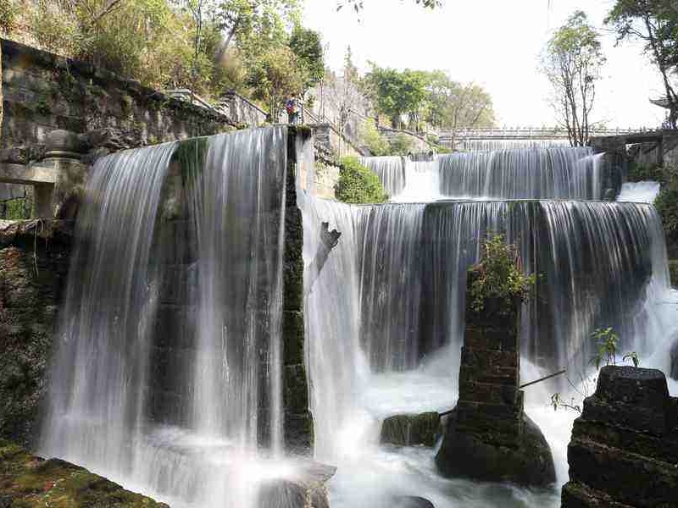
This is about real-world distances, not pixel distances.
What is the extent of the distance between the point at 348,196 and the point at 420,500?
12929 mm

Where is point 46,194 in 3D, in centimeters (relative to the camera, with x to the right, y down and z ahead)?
(-374, -77, 576)

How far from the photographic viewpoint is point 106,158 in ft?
20.2

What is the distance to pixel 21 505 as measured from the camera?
6.69 ft

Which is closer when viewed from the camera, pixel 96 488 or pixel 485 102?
pixel 96 488

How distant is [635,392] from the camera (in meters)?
2.78

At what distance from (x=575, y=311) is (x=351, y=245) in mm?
4863

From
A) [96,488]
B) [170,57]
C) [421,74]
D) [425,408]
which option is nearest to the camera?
[96,488]

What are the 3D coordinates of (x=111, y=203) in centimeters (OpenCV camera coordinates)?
(-290, -64, 571)

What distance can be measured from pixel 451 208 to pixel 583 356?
4.00 metres

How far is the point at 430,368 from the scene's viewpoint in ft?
29.3

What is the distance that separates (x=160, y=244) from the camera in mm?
5283

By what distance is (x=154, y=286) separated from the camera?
526cm

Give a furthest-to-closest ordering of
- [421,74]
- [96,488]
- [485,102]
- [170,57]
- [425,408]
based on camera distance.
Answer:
[485,102] → [421,74] → [170,57] → [425,408] → [96,488]

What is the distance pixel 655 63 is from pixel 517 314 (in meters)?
17.9

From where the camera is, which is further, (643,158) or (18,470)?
(643,158)

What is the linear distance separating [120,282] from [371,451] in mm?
4269

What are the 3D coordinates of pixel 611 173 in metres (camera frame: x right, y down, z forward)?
(9.32, -2.77, 14.79)

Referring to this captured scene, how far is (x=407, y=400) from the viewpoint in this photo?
7751mm

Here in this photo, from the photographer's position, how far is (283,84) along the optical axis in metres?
18.3

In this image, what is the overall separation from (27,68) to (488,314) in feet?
25.5

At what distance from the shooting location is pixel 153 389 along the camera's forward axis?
5143mm
